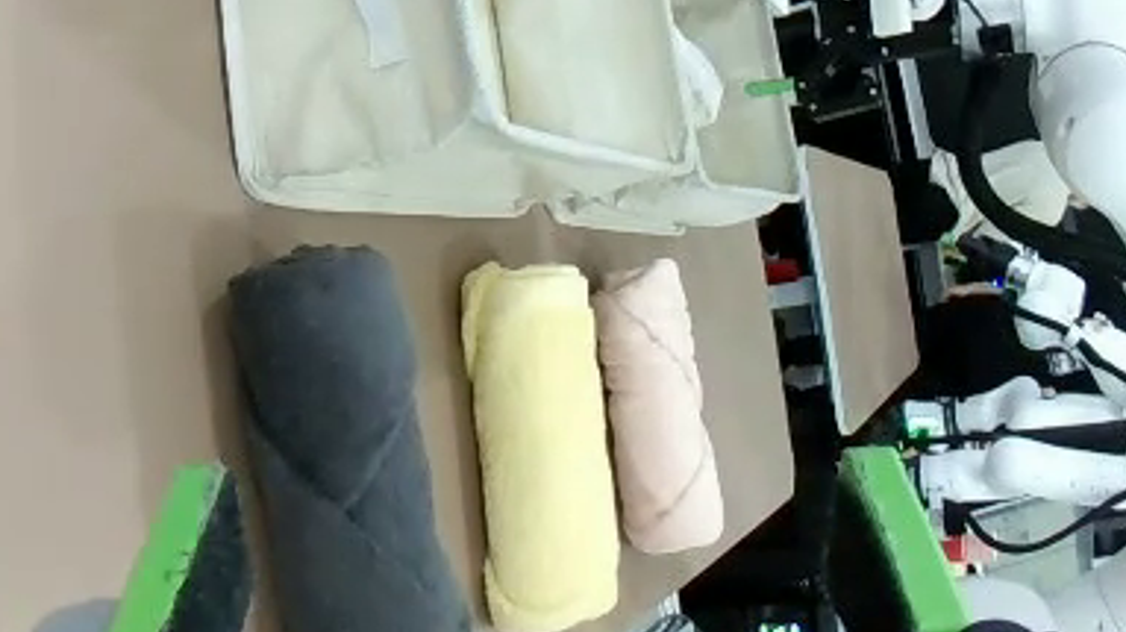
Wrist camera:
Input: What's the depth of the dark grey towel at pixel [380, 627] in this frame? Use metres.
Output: 0.408 m
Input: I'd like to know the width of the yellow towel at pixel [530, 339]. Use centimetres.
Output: 7.3 cm
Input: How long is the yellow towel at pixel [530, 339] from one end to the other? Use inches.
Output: 8.2 in
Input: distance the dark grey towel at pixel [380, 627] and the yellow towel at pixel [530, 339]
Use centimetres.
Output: 21.8 cm
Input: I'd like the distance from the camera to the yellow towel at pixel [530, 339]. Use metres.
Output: 0.594 m
